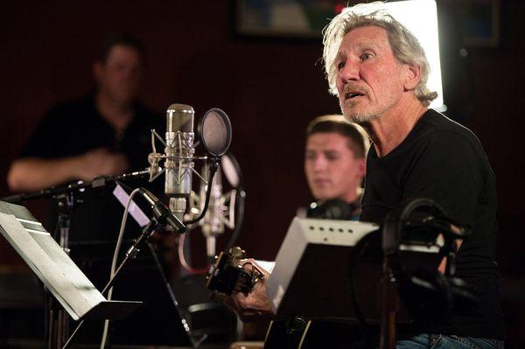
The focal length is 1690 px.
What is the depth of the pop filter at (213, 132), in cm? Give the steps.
Edge pixels: (215, 107), (215, 157)
True size parallel to the image plane ≈ 14.4 cm
Size in pixels = 157 − 107 = 50 px
Distance = focal length × true size / size in pixels = 1690 × 14.4 / 50 = 486.7 cm
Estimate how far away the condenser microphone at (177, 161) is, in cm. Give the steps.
Edge pixels: (181, 103), (181, 220)
True size parallel to the image plane ≈ 34.4 cm
Size in pixels = 220 − 103 = 117 px
Distance = focal length × true size / size in pixels = 1690 × 34.4 / 117 = 496.9 cm
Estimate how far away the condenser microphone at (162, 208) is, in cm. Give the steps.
Edge pixels: (139, 188), (183, 233)
True size parallel to the image plane ≈ 17.2 cm
Size in pixels = √((183 − 139)² + (233 − 188)²) = 63 px
Distance = focal length × true size / size in pixels = 1690 × 17.2 / 63 = 461.4 cm
